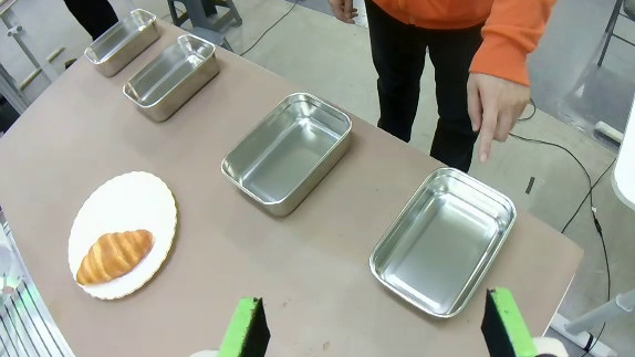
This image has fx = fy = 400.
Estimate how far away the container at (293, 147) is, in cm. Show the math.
True size ≈ 18.4 cm
Edge pixels: (248, 196), (330, 105)
Apparent size = sqrt((330 - 248)^2 + (196 - 105)^2) = 122 px
Depth = focal length * true size / apparent size = 400 * 18.4 / 122 = 60.3 cm
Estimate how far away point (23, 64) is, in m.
2.327
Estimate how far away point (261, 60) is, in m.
2.075
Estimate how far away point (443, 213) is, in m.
0.541
